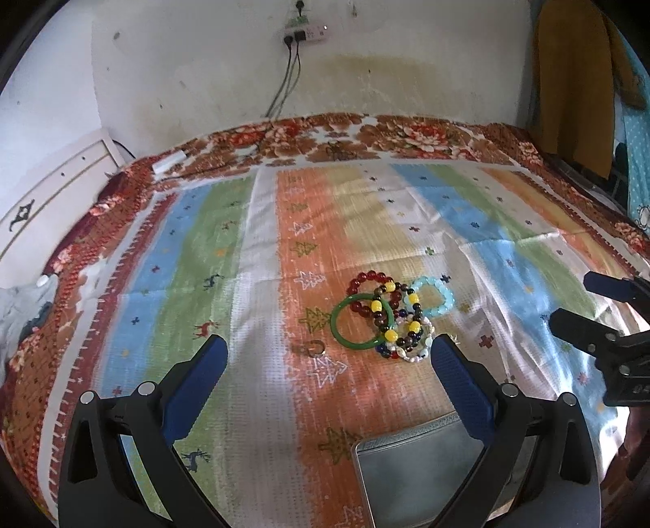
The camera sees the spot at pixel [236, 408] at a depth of 0.205 meters.
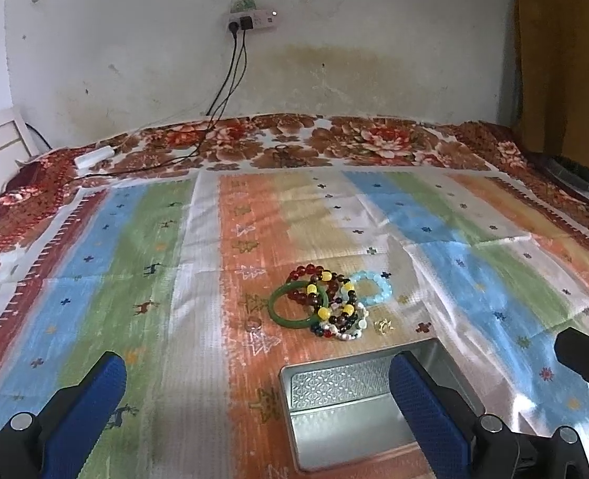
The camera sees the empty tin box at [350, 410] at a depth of 0.258 meters.
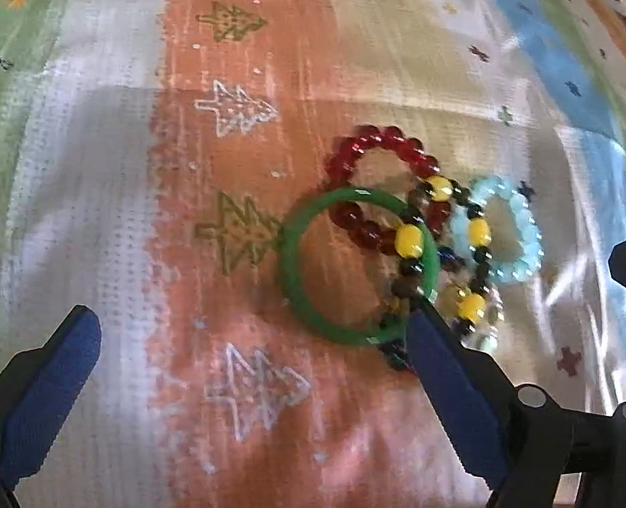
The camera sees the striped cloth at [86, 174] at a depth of 0.158 meters.
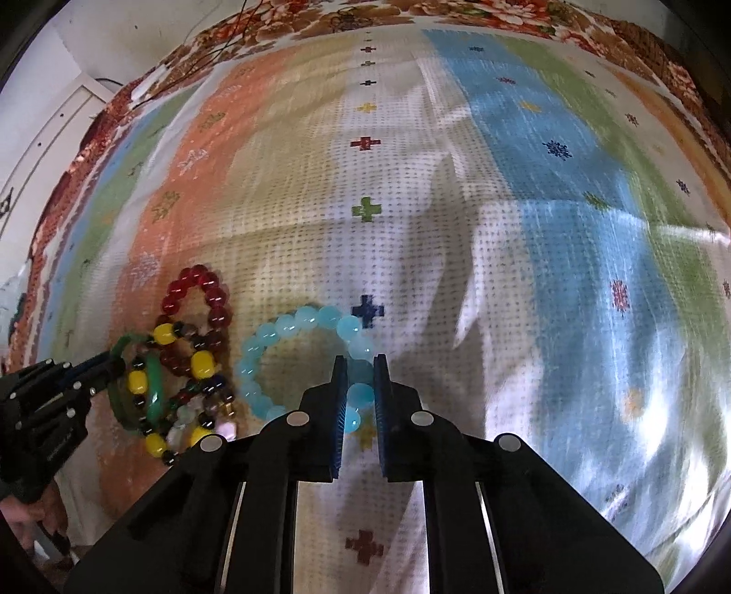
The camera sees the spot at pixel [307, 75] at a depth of 0.243 meters.
